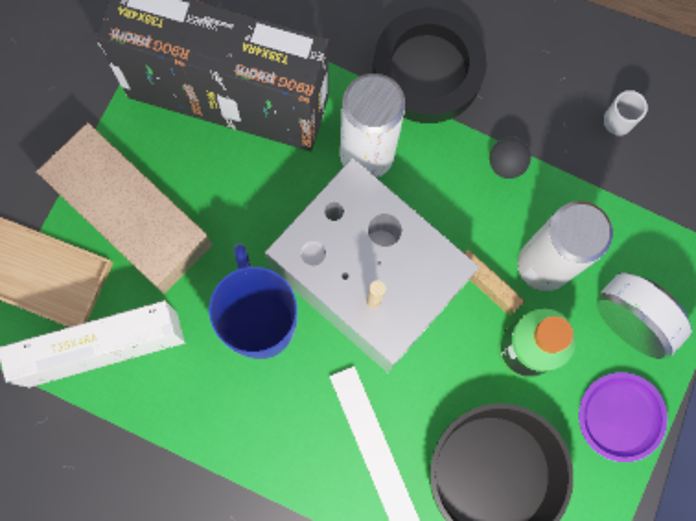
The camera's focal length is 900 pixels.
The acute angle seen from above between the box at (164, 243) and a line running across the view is 43 degrees.
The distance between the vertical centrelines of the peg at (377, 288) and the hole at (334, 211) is 3.5 inches.
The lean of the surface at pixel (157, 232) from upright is 90 degrees.
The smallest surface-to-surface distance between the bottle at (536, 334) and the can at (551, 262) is 1.2 inches.
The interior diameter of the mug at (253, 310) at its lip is 2.8 inches.
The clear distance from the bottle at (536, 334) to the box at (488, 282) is 0.4 inches.
